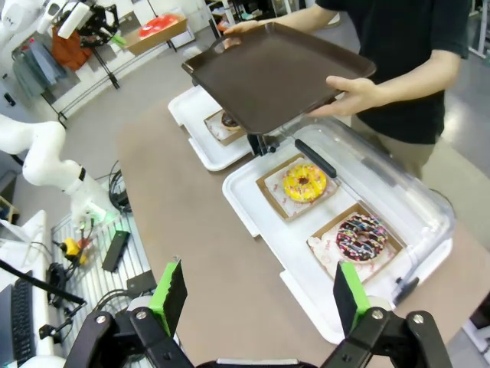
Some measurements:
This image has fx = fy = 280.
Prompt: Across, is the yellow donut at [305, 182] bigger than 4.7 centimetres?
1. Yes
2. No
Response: 1

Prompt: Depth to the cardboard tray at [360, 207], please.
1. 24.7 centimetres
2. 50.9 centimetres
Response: 2

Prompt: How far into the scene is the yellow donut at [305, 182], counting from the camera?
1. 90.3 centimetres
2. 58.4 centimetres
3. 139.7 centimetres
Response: 2

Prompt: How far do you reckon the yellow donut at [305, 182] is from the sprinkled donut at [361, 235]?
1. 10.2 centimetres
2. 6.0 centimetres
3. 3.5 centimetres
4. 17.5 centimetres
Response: 4

